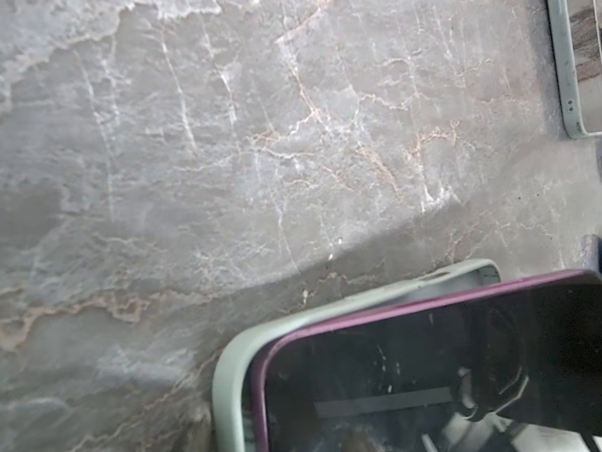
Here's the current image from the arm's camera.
Would cropping away the left half of this picture keep the purple phone in view?
Yes
From the camera's view, which side of the purple phone, left or right, is farther from the gripper?
Right
